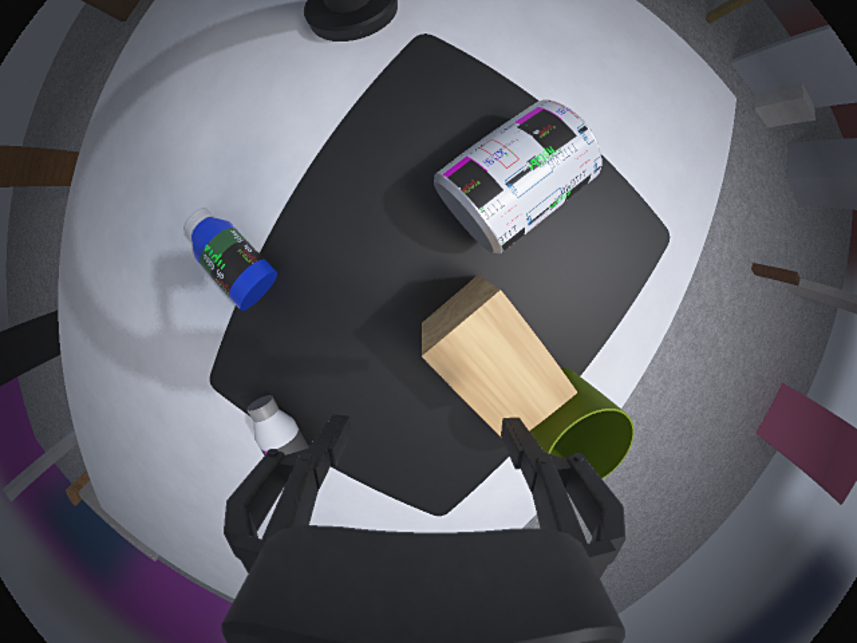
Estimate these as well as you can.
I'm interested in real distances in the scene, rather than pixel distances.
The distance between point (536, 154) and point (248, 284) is 227 mm.
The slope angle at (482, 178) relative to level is 20°.
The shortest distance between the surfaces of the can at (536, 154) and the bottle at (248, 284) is 146 mm.
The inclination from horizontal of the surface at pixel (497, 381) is 0°.
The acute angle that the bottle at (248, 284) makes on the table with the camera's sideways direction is 46°.
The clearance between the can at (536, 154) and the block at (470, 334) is 21 mm.
